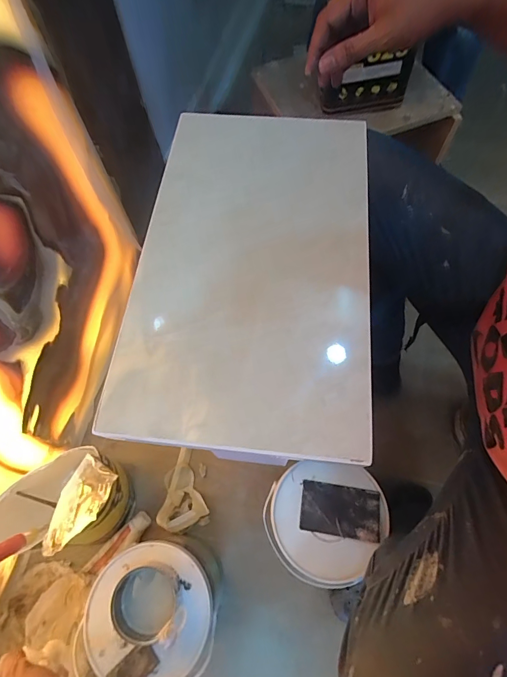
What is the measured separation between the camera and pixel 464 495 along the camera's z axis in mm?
409

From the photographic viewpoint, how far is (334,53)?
1.217 feet

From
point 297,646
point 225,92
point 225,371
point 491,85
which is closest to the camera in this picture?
point 225,371

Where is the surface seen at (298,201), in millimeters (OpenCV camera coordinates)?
(43, -130, 347)

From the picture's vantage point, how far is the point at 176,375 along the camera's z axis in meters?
0.28

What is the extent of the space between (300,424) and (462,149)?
4.396 feet

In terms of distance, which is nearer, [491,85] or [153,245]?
[153,245]

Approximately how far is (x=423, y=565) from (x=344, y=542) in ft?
0.69

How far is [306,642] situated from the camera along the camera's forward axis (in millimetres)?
663

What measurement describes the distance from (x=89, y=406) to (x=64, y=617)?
1.264 feet

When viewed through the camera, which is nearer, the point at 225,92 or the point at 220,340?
the point at 220,340

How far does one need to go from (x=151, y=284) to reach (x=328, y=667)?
73.6 cm

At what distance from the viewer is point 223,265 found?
0.33 metres

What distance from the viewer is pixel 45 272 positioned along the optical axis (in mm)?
610

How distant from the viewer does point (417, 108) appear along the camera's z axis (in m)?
0.74

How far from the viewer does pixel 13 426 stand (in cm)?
61.2

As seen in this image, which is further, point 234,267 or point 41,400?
point 41,400

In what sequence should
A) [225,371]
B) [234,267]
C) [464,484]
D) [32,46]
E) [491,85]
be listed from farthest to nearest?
[491,85] > [32,46] > [464,484] > [234,267] > [225,371]

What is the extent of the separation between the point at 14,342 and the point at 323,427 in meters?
0.53

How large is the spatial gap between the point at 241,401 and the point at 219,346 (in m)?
0.05

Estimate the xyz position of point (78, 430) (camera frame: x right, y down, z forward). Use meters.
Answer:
(-0.380, 0.199, 0.794)

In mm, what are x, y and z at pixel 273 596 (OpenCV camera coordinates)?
(38, 490, 698)

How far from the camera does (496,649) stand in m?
0.27
